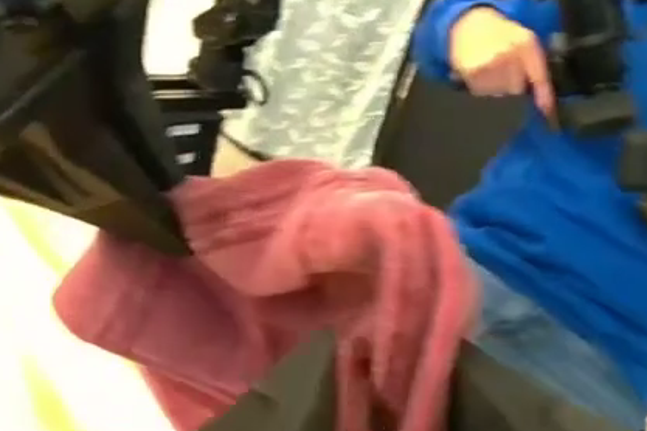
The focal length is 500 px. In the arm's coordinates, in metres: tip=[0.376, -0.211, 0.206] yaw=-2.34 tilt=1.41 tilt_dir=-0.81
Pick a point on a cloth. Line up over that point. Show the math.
Cloth: at (318, 262)
Going straight down, the gripper lands at: (397, 354)
Gap right in the picture ≈ -0.021 m
Gap up in the picture ≈ 0.010 m
Picture right, in the arm's axes = (cos(yaw), sin(yaw)) = (cos(-2.34), sin(-2.34)) = (-0.696, -0.718)
Picture up, in the arm's axes = (-sin(yaw), cos(yaw)) = (0.718, -0.696)
Move = gap right · picture right + gap up · picture up = -0.021 · (-0.696, -0.718) + 0.010 · (0.718, -0.696) = (0.022, 0.008) m
Target = tip + move = (0.376, -0.211) + (0.022, 0.008) = (0.398, -0.203) m
Length of the move = √(0.022² + 0.008²) = 0.023 m
Already lined up (within 0.02 m)? 0.023 ≥ 0.02, so no
